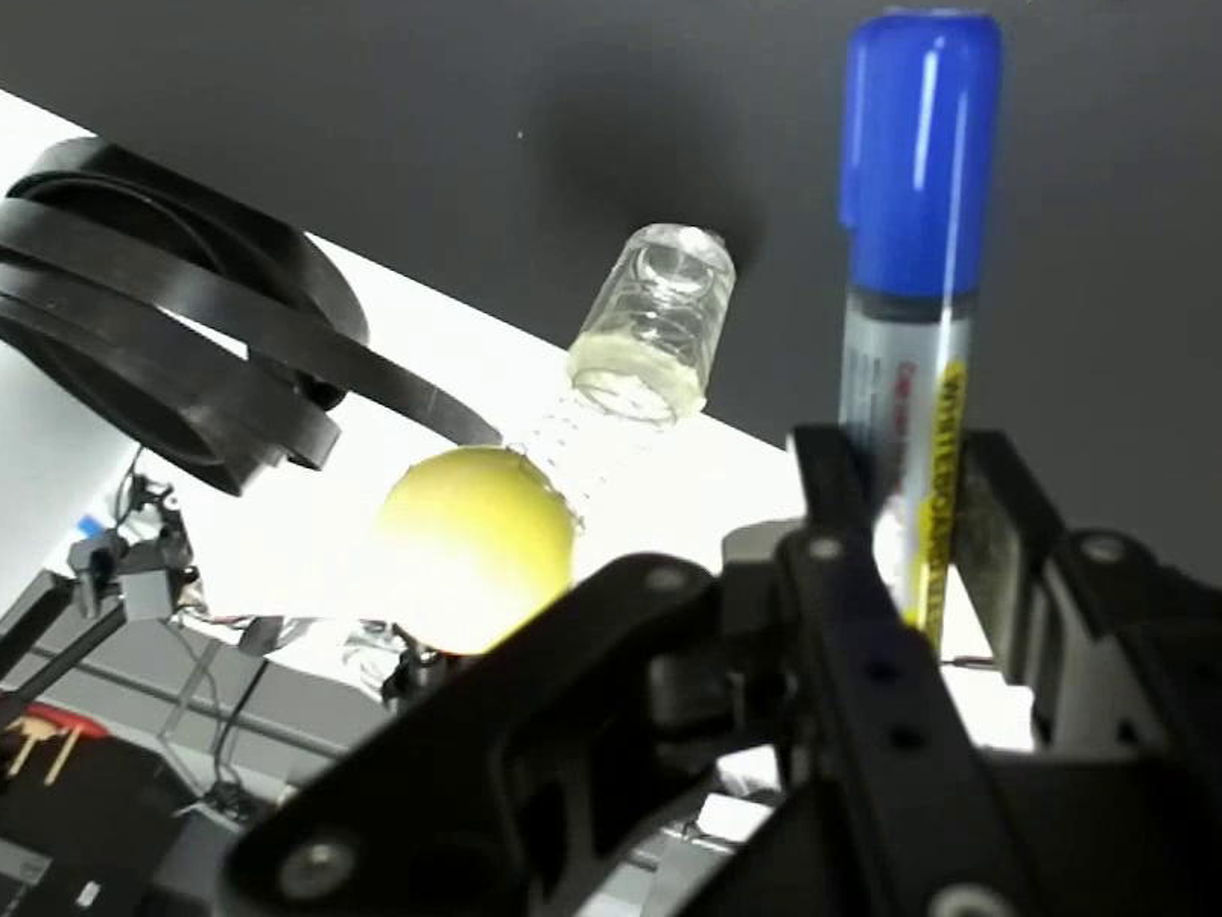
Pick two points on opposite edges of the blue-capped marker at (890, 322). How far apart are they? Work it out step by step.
Actual span ≈ 1.7 cm
Edge pixels: (847, 318), (970, 330)
Span in pixels = √((970 - 847)² + (330 - 318)²) = 124 px
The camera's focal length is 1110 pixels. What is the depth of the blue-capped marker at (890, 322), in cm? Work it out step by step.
Depth = focal length · actual span / span in pixels = 1110 · 1.7 / 124 = 15.2 cm
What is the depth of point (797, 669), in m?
0.11
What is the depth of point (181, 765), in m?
1.47
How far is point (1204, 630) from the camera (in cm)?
10.4
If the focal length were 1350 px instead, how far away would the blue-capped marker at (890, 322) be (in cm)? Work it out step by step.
Depth = focal length · actual span / span in pixels = 1350 · 1.7 / 124 = 18.5 cm
